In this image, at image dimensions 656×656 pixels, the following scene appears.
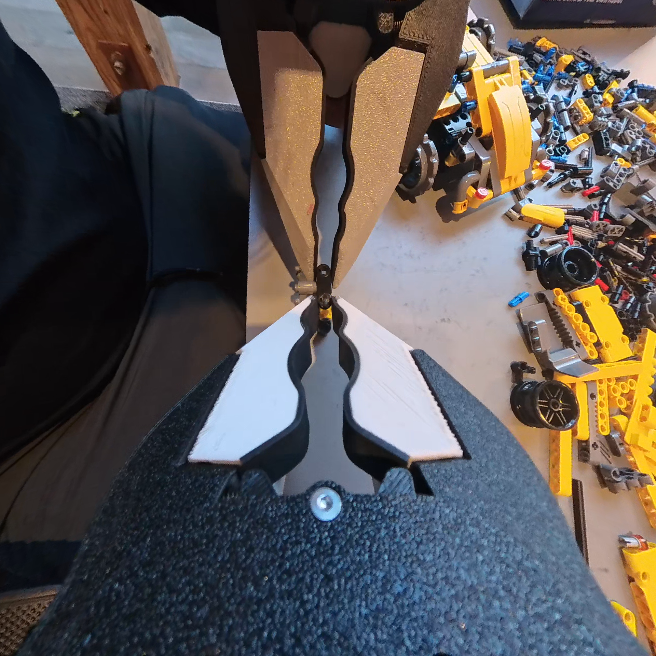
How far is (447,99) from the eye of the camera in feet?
0.625

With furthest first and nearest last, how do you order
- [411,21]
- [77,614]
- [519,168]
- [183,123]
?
1. [183,123]
2. [519,168]
3. [411,21]
4. [77,614]

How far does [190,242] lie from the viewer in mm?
271

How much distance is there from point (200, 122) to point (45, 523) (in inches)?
15.25

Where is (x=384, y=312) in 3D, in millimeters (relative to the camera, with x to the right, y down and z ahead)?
(38, -10, 188)

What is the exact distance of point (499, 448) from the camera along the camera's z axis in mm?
66

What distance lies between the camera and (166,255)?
26.1 centimetres

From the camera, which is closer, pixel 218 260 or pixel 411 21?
pixel 411 21

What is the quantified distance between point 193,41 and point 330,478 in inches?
64.12

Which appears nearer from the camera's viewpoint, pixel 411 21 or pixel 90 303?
pixel 411 21

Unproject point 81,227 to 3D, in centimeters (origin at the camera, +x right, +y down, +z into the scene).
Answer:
(-17.0, -7.0, 19.0)

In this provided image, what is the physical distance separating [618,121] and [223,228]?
1.321 ft

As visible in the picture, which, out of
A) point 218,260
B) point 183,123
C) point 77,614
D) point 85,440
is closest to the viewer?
point 77,614

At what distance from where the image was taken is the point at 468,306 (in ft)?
0.654

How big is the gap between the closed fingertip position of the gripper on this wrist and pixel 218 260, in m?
0.173

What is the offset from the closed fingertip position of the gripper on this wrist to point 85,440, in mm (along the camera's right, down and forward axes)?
(-187, 101, 60)

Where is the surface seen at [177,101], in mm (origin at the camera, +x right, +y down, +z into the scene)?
(-166, -250, 304)

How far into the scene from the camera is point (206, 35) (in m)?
1.113

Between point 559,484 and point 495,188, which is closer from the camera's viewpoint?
point 559,484

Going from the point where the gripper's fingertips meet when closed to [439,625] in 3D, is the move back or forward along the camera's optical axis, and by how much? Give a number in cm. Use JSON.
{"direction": "back", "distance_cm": 11.4}

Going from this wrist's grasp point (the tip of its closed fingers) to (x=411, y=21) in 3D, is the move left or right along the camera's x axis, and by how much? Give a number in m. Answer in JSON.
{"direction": "right", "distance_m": 0.031}

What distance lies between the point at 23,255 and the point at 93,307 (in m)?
0.057

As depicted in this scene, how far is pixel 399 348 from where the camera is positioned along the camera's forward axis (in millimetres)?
99

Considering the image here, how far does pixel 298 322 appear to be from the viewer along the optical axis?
0.113 metres

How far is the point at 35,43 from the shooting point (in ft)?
3.167

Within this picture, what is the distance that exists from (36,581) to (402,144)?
37.3cm

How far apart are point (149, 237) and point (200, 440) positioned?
0.267 m
